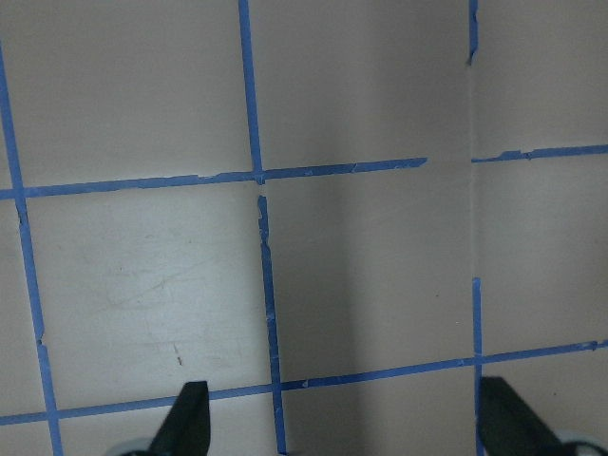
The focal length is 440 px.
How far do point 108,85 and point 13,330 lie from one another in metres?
0.27

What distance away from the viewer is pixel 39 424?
474 mm

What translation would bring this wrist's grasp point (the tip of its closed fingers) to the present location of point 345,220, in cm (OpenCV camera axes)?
(3.0, -6.7, 32.7)

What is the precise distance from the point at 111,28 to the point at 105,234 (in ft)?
0.67

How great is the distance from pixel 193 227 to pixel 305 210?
121 mm

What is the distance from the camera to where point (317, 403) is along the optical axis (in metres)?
0.51

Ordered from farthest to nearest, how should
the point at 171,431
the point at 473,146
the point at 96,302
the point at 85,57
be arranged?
1. the point at 473,146
2. the point at 96,302
3. the point at 85,57
4. the point at 171,431

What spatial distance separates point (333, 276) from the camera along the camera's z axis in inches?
19.45

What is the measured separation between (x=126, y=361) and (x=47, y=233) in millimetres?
158

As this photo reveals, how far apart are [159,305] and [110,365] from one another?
8.4cm

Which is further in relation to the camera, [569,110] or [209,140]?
[569,110]

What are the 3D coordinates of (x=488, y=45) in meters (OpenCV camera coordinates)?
(0.200, -0.203, 0.482)

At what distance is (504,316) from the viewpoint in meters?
0.53

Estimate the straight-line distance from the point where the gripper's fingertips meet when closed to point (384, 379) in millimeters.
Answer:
385

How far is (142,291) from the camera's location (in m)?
0.47

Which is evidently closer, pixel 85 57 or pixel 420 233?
pixel 85 57

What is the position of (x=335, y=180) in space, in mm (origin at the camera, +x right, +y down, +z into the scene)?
(32, -54, 480)

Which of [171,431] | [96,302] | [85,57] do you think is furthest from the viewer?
[96,302]

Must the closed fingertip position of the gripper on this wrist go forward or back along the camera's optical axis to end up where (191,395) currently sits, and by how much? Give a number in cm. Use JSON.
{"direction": "back", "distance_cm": 2.7}

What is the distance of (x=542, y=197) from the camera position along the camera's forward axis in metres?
0.51

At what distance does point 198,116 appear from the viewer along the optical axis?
45.4cm

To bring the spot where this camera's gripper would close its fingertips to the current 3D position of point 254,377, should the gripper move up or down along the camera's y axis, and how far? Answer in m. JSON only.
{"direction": "down", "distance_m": 0.109}

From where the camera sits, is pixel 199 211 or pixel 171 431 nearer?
pixel 171 431

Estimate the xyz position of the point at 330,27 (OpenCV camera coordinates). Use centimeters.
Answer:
(2.4, -21.1, 45.9)

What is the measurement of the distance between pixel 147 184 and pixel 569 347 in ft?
1.75

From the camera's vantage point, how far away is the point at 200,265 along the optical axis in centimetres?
47.4

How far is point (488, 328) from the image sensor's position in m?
0.53
